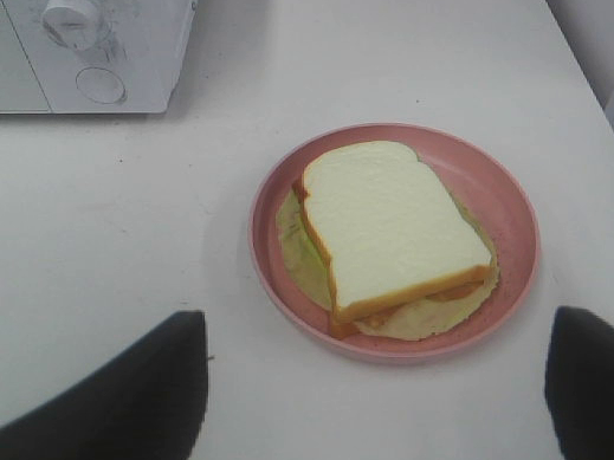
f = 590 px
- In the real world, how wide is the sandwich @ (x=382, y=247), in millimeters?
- approx. 120 millimeters
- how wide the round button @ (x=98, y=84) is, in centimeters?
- approx. 3.6 centimeters
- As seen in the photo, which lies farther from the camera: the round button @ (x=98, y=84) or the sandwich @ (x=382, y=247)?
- the round button
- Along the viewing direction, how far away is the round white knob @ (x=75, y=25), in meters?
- approx. 0.421 meters
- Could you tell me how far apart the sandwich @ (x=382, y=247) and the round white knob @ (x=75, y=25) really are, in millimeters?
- approx. 269 millimeters
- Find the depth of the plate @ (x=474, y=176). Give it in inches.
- approx. 18.7 inches
